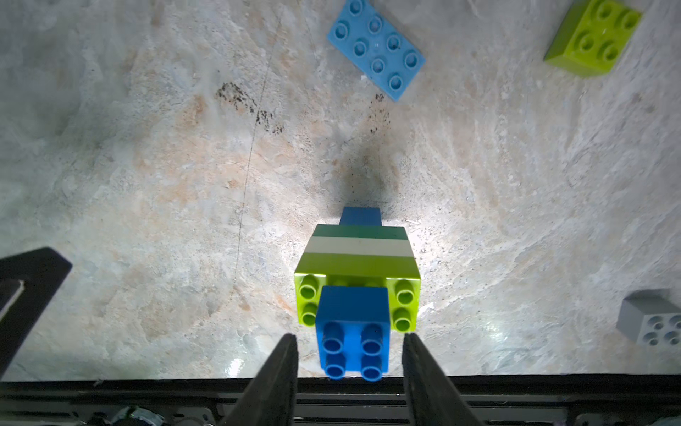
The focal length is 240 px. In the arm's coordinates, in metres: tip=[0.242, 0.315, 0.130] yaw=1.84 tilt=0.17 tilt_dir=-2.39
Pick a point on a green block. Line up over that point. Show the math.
Green block: pixel (355, 258)
Going straight down, the gripper lands at: (349, 334)
Offset right in the image ≈ 0.001 m
Offset up in the image ≈ 0.013 m
Image right, in the arm's axes = (cos(yaw), sin(yaw)) = (cos(1.84), sin(1.84)) = (-0.266, 0.964)
Image up, in the arm's axes = (-sin(yaw), cos(yaw)) = (-0.964, -0.266)
Move = offset right × image right + offset up × image up = 0.001 × (-0.266, 0.964) + 0.013 × (-0.964, -0.266) = (-0.013, -0.002) m
New position = tip + move = (0.242, 0.315) + (-0.013, -0.002) = (0.229, 0.313) m
Length of the move = √((-0.013)² + (-0.002)²) = 0.013 m
Already lined up (within 0.02 m)? 0.013 < 0.02, so yes
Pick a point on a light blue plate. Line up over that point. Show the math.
Light blue plate: pixel (376, 47)
Going straight down, the gripper lands at: (349, 334)
Offset right in the image ≈ 0.009 m
Offset up in the image ≈ 0.126 m
Image right, in the arm's axes = (cos(yaw), sin(yaw)) = (cos(1.84), sin(1.84)) = (-0.266, 0.964)
Image up, in the arm's axes = (-sin(yaw), cos(yaw)) = (-0.964, -0.266)
Move = offset right × image right + offset up × image up = 0.009 × (-0.266, 0.964) + 0.126 × (-0.964, -0.266) = (-0.124, -0.025) m
New position = tip + move = (0.242, 0.315) + (-0.124, -0.025) = (0.118, 0.290) m
Length of the move = √((-0.124)² + (-0.025)²) = 0.126 m
Already lined up (within 0.02 m)? 0.126 ≥ 0.02, so no
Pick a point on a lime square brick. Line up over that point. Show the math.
Lime square brick: pixel (593, 39)
Going straight down, the gripper lands at: (349, 334)
Offset right in the image ≈ 0.141 m
Offset up in the image ≈ 0.126 m
Image right, in the arm's axes = (cos(yaw), sin(yaw)) = (cos(1.84), sin(1.84)) = (-0.266, 0.964)
Image up, in the arm's axes = (-sin(yaw), cos(yaw)) = (-0.964, -0.266)
Move = offset right × image right + offset up × image up = 0.141 × (-0.266, 0.964) + 0.126 × (-0.964, -0.266) = (-0.159, 0.102) m
New position = tip + move = (0.242, 0.315) + (-0.159, 0.102) = (0.083, 0.417) m
Length of the move = √((-0.159)² + 0.102²) = 0.189 m
Already lined up (within 0.02 m)? 0.189 ≥ 0.02, so no
